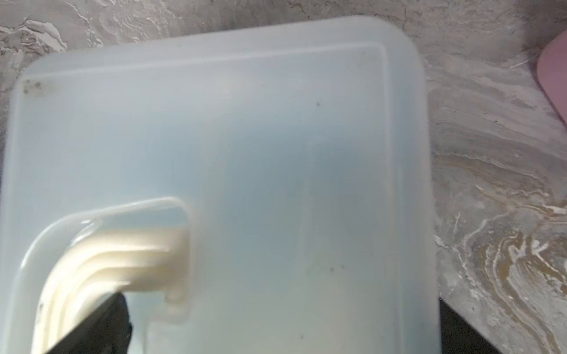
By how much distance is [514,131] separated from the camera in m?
0.174

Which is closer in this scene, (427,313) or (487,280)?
(427,313)

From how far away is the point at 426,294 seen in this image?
0.308 feet

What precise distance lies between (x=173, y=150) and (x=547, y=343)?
0.702 feet

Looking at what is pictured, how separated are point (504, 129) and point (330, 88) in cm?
13.9

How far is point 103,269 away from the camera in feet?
0.351

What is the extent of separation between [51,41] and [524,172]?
37.7 cm

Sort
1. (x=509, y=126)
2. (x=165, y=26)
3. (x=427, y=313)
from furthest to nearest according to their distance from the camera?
(x=165, y=26), (x=509, y=126), (x=427, y=313)

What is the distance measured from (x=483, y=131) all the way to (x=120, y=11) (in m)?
0.285

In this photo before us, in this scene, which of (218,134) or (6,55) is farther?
(6,55)

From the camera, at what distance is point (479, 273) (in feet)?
0.584

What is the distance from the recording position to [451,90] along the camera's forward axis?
18.0 cm

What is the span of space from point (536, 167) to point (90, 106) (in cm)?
22.8

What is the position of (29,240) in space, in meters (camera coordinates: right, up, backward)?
(-0.097, -0.022, -0.114)

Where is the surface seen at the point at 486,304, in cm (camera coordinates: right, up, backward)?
(11.4, -6.6, -17.7)

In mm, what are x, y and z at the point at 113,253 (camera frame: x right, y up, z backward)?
(-60, -25, -106)

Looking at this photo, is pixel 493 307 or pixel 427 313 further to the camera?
pixel 493 307

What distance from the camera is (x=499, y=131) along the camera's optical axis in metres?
0.176

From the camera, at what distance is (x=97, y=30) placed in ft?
0.795

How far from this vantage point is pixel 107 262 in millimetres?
107

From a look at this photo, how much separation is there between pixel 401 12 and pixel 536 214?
5.36 inches

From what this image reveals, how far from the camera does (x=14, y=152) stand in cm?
11.2

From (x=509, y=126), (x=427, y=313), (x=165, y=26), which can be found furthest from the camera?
(x=165, y=26)
